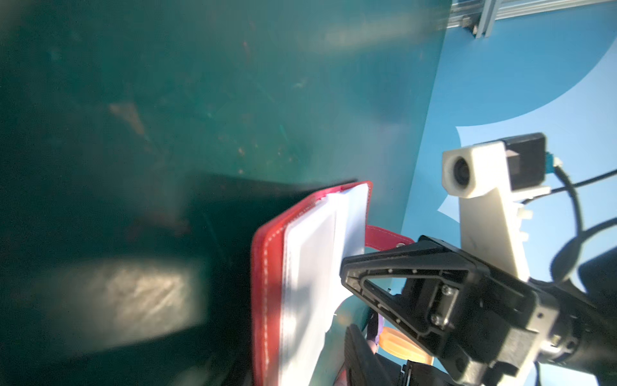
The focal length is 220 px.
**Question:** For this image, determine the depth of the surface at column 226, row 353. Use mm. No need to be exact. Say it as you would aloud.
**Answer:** eighty-three millimetres

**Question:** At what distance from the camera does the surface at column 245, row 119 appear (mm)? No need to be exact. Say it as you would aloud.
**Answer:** sixty-seven millimetres

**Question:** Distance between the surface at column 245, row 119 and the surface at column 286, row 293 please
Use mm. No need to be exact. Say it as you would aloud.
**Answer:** sixty millimetres

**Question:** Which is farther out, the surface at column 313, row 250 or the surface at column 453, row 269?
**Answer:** the surface at column 453, row 269

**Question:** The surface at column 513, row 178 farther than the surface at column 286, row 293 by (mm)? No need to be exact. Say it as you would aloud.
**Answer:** forty-three millimetres

